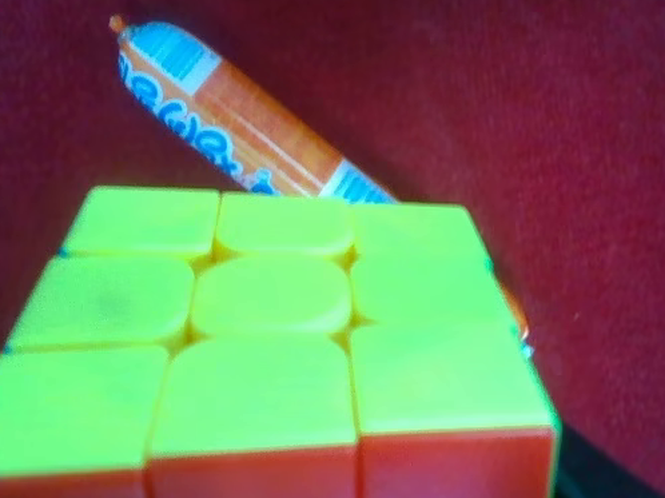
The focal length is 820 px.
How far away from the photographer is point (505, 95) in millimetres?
298

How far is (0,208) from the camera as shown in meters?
0.273

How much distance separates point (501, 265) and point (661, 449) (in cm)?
9.7

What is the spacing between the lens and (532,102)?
0.300 metres

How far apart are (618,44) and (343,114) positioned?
0.106 m

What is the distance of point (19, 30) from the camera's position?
0.893ft

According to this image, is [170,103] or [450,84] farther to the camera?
[450,84]

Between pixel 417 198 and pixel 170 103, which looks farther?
pixel 417 198

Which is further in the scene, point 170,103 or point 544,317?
point 544,317

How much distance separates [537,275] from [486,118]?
0.201 ft

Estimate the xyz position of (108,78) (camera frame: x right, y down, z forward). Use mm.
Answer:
(-74, -57, 277)

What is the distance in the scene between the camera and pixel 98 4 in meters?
0.276

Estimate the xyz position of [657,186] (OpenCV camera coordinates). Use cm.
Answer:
(12.3, -2.4, 30.9)

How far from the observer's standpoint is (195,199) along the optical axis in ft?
0.420

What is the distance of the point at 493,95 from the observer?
0.975 feet

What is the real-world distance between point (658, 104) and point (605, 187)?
3.7 centimetres

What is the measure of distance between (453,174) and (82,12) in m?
0.137

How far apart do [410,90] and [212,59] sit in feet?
0.239

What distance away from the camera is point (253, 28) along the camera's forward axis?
283 mm

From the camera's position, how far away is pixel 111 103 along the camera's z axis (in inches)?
10.93

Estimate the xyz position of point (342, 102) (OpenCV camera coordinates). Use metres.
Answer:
(0.004, -0.052, 0.289)
